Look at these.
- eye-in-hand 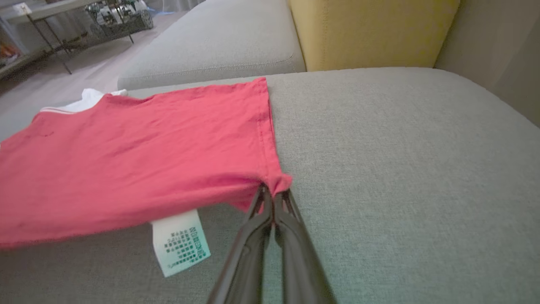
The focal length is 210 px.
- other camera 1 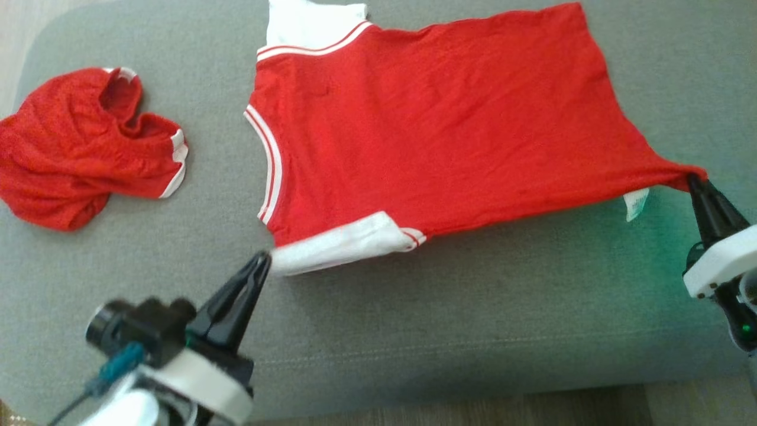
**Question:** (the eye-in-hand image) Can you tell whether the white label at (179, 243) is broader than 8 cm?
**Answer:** no

